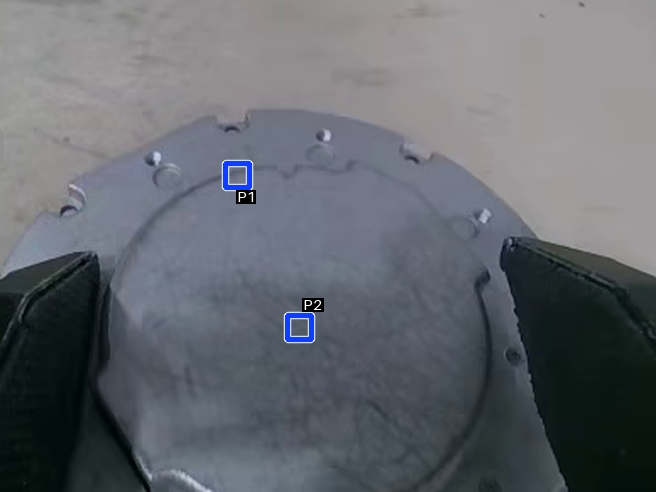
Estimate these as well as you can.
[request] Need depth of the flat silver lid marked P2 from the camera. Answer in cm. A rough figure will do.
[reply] 10 cm, roughly.
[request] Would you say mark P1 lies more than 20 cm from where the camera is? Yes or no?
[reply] No.
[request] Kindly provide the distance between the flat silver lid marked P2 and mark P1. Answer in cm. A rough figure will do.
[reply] approx 3 cm
